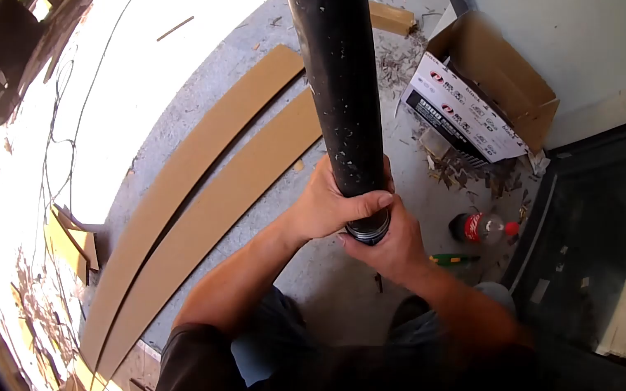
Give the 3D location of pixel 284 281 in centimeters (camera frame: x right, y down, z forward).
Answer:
(-9.4, 26.7, 76.9)

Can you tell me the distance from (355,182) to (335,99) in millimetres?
92

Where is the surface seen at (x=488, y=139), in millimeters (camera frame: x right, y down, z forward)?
(468, -148, 558)

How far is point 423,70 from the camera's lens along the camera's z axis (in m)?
0.546

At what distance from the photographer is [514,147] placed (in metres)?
0.475

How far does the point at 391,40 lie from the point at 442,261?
2.695ft

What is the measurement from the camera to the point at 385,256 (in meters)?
0.315

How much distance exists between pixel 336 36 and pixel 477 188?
0.824m

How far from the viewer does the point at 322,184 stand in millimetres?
271

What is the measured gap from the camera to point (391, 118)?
0.784 m

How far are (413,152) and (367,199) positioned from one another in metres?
0.603

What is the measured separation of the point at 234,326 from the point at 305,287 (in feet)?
1.532

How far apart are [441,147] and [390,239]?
1.921 feet

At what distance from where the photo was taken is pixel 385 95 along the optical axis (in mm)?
787

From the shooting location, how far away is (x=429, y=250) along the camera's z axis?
2.448 feet

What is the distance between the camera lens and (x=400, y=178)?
0.765 metres

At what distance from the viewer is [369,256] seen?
0.318 meters

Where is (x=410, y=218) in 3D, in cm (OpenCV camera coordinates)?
(12.9, 3.2, 32.2)
